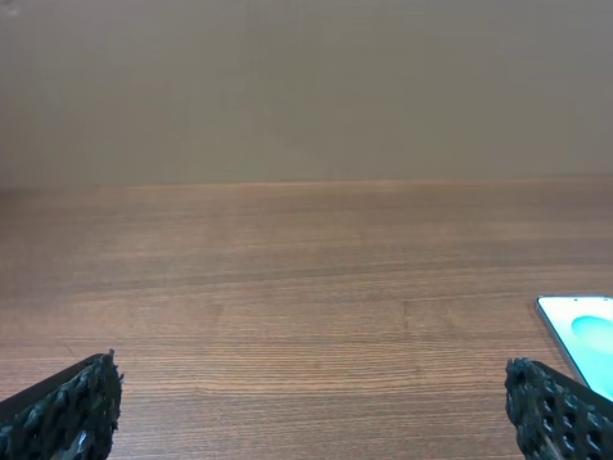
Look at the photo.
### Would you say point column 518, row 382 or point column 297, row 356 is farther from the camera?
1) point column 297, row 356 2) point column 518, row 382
1)

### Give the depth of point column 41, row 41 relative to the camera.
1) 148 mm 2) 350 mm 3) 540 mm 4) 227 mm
3)

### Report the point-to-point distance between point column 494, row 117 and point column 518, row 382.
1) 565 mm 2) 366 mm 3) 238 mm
1)

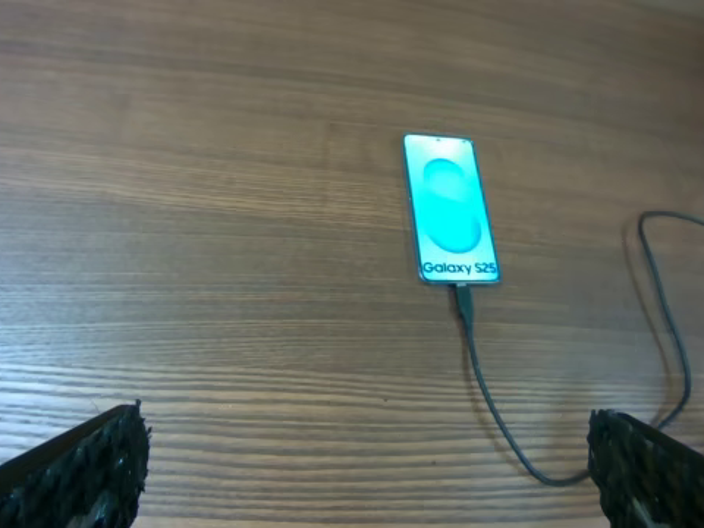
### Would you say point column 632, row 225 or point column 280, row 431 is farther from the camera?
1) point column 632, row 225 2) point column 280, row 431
1)

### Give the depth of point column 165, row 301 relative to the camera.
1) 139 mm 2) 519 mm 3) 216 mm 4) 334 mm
4)

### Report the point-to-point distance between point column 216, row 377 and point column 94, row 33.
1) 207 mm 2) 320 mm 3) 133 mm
2)

